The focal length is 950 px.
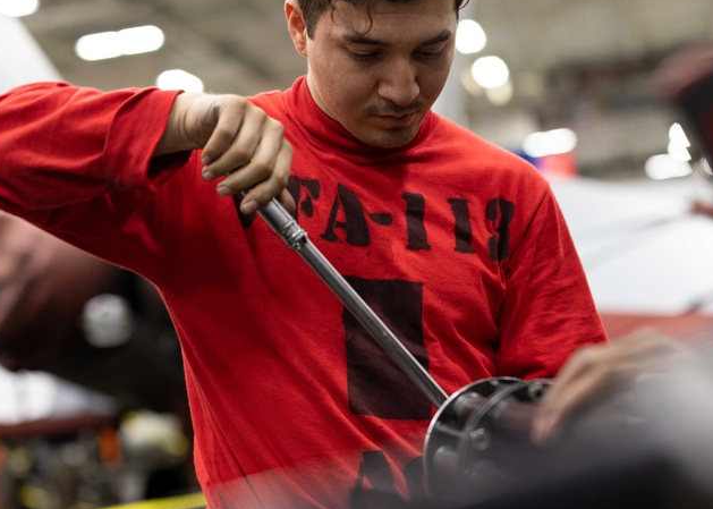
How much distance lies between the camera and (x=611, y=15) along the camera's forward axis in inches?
525

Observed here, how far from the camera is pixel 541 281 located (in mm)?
1259

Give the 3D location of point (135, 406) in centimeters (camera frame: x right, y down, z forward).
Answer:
(-97, 67, 425)

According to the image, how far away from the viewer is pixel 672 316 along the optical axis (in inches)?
133

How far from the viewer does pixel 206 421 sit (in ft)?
4.00

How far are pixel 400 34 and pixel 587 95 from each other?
50.0 feet

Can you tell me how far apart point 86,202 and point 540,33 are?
43.8ft

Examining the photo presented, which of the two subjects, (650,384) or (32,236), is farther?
(32,236)

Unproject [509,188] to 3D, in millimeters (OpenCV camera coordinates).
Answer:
(210, -90, 1293)

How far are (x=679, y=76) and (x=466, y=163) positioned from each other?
77 centimetres

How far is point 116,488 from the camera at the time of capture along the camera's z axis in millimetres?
6862

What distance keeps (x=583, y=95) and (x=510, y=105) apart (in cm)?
170

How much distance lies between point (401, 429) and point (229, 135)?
0.41 meters

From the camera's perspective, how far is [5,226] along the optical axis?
321 centimetres

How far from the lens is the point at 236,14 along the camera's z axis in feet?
39.6

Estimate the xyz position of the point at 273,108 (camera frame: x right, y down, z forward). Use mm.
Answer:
(-112, -199, 1307)

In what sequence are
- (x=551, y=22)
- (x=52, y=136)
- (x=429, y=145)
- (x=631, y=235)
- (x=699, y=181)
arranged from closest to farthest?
(x=699, y=181) < (x=52, y=136) < (x=429, y=145) < (x=631, y=235) < (x=551, y=22)

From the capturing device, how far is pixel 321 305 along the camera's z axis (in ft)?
3.82

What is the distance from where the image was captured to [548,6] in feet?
41.6

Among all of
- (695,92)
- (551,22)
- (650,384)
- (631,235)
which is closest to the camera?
(650,384)

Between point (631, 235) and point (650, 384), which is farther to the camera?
point (631, 235)

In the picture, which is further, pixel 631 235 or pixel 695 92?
pixel 631 235

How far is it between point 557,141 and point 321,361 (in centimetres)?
1630
